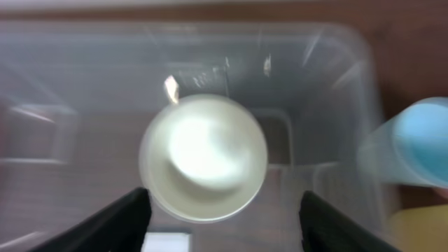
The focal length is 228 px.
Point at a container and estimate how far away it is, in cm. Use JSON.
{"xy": [84, 83], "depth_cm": 23.0}
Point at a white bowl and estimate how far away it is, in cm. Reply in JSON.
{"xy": [203, 157], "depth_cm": 22.9}
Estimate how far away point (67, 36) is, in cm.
16.7
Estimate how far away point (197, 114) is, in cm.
22.3
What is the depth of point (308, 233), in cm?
9.3
